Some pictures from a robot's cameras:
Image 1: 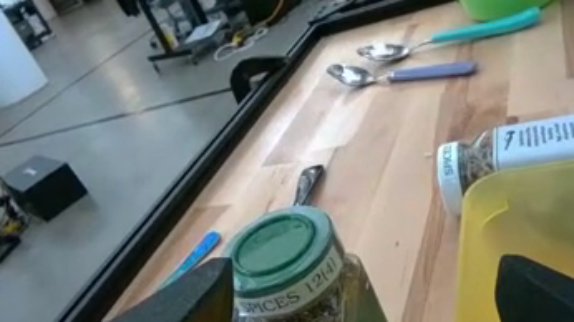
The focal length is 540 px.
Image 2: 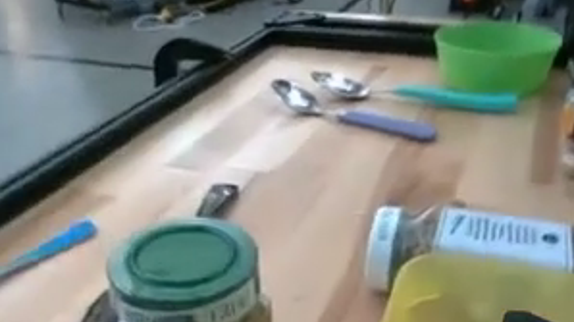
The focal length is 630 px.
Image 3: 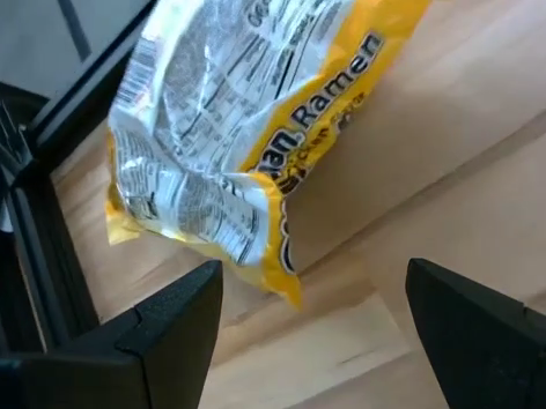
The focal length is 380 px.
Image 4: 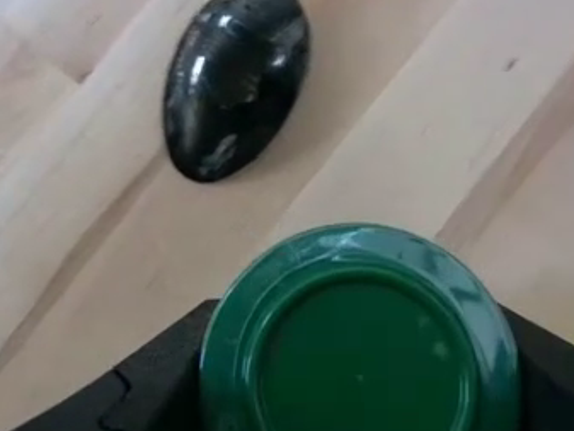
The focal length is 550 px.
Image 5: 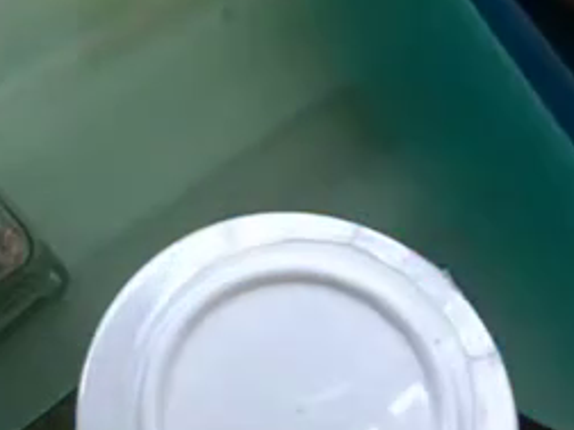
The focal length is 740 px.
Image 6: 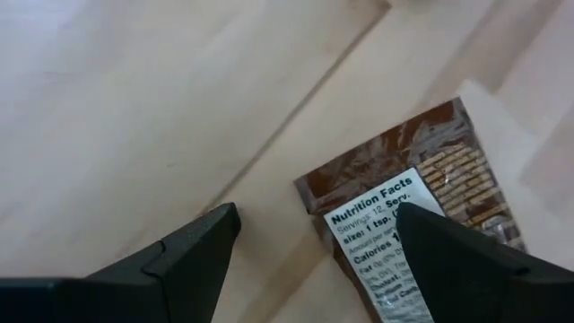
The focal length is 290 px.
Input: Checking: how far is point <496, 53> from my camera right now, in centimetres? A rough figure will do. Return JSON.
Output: {"estimate_cm": 10}
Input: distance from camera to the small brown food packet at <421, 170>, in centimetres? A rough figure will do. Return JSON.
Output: {"estimate_cm": 10}
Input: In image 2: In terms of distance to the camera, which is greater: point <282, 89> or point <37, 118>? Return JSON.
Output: {"estimate": "point <37, 118>"}
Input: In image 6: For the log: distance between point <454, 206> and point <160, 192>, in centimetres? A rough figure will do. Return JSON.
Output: {"estimate_cm": 10}
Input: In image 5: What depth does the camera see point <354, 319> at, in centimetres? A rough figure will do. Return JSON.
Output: {"estimate_cm": 8}
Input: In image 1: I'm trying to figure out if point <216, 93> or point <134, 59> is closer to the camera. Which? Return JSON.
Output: {"estimate": "point <216, 93>"}
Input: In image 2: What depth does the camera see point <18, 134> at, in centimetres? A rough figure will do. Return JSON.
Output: {"estimate_cm": 286}
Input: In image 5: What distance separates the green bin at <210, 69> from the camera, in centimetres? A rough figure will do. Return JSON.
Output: {"estimate_cm": 24}
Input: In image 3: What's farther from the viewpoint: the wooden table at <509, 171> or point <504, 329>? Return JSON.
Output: {"estimate": "wooden table at <509, 171>"}
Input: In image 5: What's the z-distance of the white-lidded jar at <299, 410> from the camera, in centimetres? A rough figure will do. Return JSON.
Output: {"estimate_cm": 7}
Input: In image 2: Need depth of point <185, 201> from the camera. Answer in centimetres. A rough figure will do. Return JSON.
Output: {"estimate_cm": 43}
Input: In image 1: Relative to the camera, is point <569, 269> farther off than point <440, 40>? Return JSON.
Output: {"estimate": false}
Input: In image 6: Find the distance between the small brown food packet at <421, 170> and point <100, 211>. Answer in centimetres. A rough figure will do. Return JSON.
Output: {"estimate_cm": 11}
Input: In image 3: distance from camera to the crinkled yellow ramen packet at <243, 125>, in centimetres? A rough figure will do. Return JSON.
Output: {"estimate_cm": 11}
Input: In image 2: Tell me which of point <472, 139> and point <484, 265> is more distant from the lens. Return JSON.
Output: {"estimate": "point <472, 139>"}
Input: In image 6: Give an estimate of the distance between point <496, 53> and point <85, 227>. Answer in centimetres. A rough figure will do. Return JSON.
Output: {"estimate_cm": 15}
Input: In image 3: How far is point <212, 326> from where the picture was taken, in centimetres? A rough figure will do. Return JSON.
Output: {"estimate_cm": 9}
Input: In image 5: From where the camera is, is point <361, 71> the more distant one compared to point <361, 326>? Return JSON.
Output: {"estimate": true}
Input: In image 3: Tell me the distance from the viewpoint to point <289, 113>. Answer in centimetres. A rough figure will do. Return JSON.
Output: {"estimate_cm": 11}
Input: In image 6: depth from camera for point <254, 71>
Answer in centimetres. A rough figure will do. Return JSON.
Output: {"estimate_cm": 10}
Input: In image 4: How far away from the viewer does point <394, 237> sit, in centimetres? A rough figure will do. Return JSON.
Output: {"estimate_cm": 8}
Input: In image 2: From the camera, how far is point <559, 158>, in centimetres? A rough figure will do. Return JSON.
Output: {"estimate_cm": 46}
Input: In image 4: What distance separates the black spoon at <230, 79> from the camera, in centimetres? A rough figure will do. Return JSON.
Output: {"estimate_cm": 18}
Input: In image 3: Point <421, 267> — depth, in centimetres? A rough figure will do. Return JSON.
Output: {"estimate_cm": 10}
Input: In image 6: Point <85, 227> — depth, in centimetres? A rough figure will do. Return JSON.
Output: {"estimate_cm": 9}
